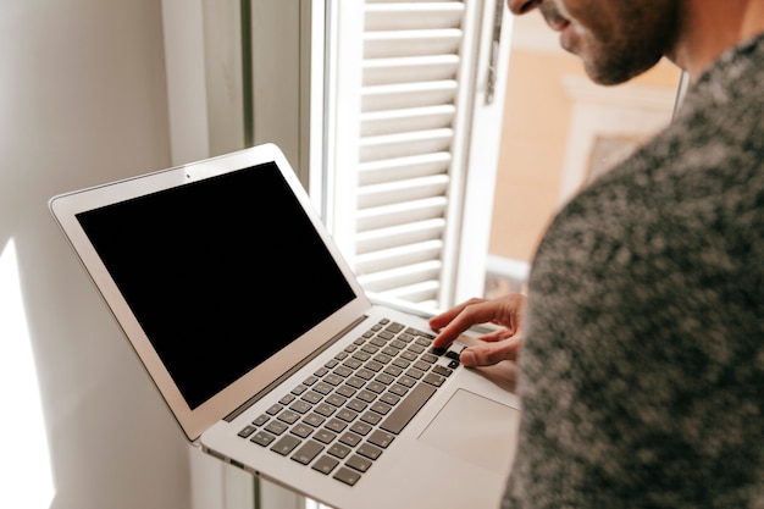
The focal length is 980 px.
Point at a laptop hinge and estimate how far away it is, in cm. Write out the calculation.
Pixel: (292, 371)
Edges: (225, 420), (366, 315)
Apparent size = √((366 − 225)² + (420 − 315)²) = 176 px
True size ≈ 15.1 cm
Depth = focal length × true size ÷ apparent size = 980 × 15.1 ÷ 176 = 84.1 cm
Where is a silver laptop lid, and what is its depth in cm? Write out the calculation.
Pixel: (214, 276)
Edges: (79, 191), (321, 347)
Apparent size = √((321 − 79)² + (347 − 191)²) = 288 px
True size ≈ 25.4 cm
Depth = focal length × true size ÷ apparent size = 980 × 25.4 ÷ 288 = 86.4 cm
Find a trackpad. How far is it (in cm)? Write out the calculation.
Pixel: (475, 430)
Edges: (432, 420), (515, 441)
Apparent size = √((515 − 432)² + (441 − 420)²) = 86 px
True size ≈ 7.3 cm
Depth = focal length × true size ÷ apparent size = 980 × 7.3 ÷ 86 = 83.2 cm
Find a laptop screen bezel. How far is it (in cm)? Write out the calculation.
Pixel: (132, 325)
Edges: (110, 183), (286, 371)
Apparent size = √((286 − 110)² + (371 − 183)²) = 258 px
True size ≈ 21.7 cm
Depth = focal length × true size ÷ apparent size = 980 × 21.7 ÷ 258 = 82.4 cm
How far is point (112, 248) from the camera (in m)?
0.800
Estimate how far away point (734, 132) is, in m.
0.527
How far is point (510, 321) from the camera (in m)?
0.970
